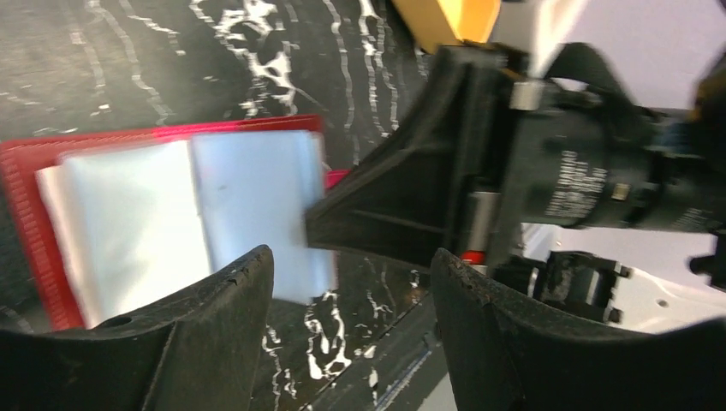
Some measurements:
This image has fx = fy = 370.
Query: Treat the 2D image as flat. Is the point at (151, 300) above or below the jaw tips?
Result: Below.
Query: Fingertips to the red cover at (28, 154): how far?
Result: 141 millimeters.
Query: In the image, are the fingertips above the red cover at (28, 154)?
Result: No.
